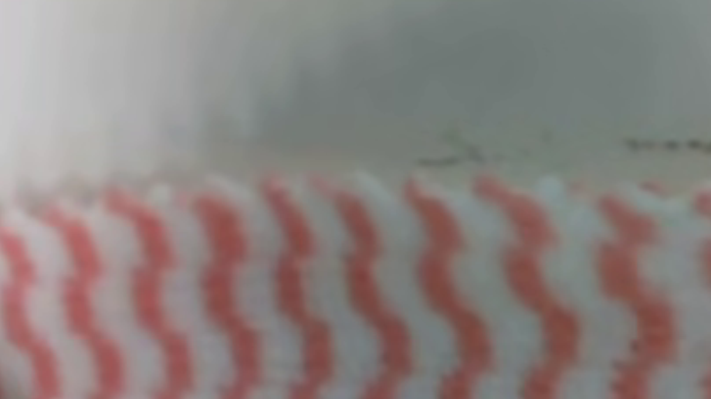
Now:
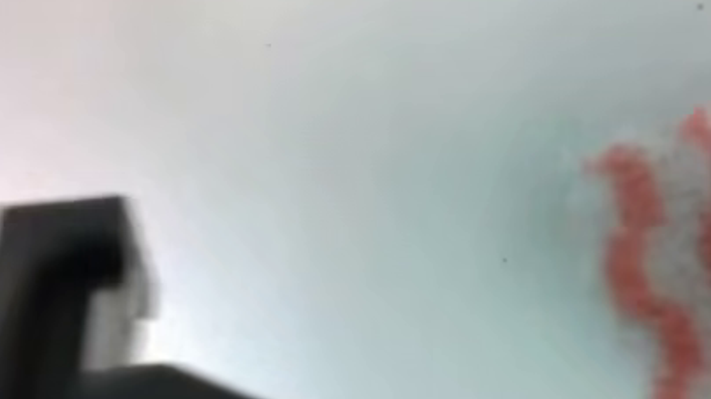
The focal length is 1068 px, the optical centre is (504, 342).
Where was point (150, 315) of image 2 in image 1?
out of view
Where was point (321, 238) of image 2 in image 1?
out of view
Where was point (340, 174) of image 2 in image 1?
out of view
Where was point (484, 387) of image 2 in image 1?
out of view
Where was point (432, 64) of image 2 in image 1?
out of view
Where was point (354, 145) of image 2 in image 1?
out of view
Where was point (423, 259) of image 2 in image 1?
out of view
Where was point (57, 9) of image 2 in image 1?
out of view
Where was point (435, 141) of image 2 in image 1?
out of view
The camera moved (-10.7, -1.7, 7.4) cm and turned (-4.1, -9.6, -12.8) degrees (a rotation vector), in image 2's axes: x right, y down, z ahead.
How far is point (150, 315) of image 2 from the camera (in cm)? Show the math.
Same point in image 1: out of view, so can't triangulate
Estimated depth: about 22.5 cm
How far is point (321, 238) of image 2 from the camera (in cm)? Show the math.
Same point in image 1: out of view, so can't triangulate
Estimated depth: about 19.8 cm
